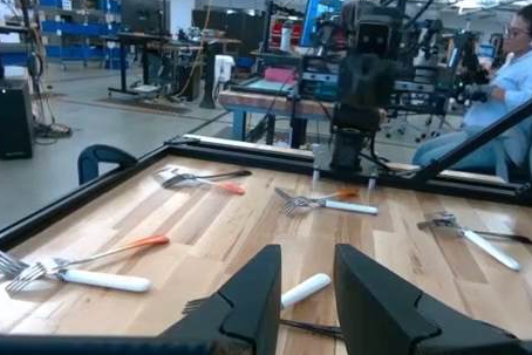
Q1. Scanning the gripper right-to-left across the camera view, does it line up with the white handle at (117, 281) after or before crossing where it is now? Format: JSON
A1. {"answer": "after"}

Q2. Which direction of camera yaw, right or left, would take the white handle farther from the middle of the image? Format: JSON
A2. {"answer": "right"}

